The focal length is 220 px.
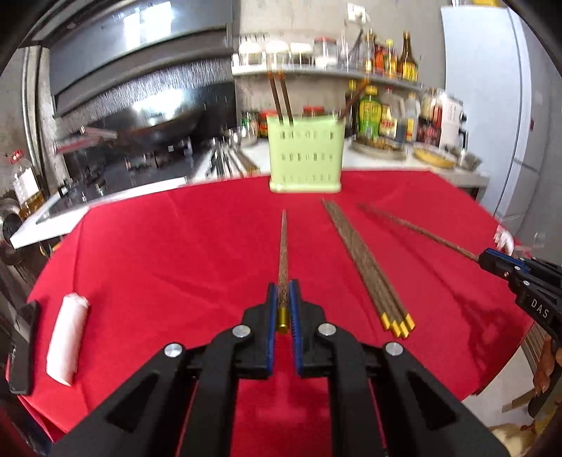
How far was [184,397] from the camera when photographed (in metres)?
0.050

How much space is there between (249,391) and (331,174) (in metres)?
0.368

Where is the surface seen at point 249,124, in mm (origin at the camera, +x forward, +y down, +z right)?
(734, -424, -117)

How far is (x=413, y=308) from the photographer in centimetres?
19.3

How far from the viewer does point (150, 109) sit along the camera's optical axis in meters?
0.654

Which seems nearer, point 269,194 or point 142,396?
point 142,396

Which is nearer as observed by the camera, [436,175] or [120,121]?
[436,175]

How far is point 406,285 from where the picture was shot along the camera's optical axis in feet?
0.714

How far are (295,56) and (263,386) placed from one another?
2.864ft

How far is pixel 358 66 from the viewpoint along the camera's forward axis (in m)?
0.605

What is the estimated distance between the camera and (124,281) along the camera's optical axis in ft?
0.756

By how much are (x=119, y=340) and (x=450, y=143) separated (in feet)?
3.977

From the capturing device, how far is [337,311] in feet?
0.658

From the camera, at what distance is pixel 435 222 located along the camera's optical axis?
31.6cm

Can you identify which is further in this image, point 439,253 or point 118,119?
point 118,119

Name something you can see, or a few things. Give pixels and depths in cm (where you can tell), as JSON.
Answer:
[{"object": "dark wooden chopstick", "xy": [283, 246]}, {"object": "red tablecloth", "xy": [176, 253], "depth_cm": 27.4}, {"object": "white roll", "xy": [69, 338]}, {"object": "pale green holder", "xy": [305, 155], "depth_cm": 36.8}, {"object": "wok", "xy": [155, 130], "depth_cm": 45.2}]

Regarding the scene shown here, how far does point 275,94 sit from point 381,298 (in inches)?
12.00

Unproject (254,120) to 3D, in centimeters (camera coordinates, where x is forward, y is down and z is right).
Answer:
(73.2, -43.8, -9.7)
